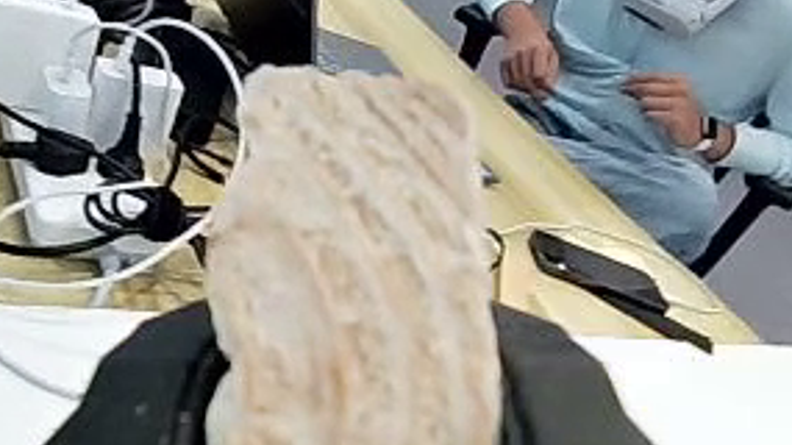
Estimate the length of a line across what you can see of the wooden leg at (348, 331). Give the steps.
True span ≈ 2.4 cm
Edge pixels: (218, 334), (496, 329)
Apparent span = √((496 - 218)² + (334 - 329)²) = 278 px
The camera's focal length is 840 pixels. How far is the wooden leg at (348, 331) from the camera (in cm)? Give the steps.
Distance = focal length · true span / apparent span = 840 · 2.4 / 278 = 7.3 cm
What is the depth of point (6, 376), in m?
0.445
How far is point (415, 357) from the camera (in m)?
0.072
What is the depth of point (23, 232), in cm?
54.1
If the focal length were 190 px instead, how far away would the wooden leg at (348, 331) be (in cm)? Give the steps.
Distance = focal length · true span / apparent span = 190 · 2.4 / 278 = 1.6 cm
